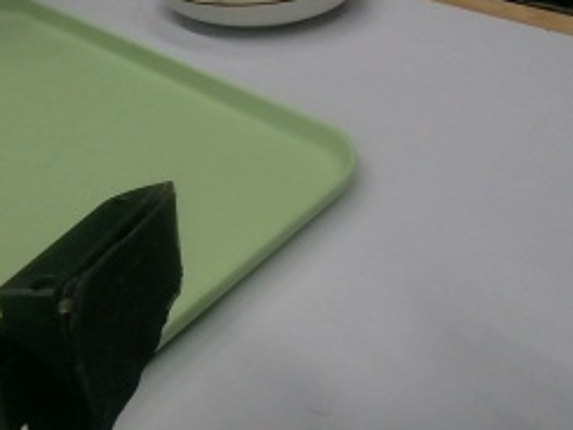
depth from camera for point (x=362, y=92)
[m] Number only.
0.318
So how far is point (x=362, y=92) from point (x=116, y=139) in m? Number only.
0.150
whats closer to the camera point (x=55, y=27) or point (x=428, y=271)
point (x=428, y=271)
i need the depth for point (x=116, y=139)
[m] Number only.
0.290
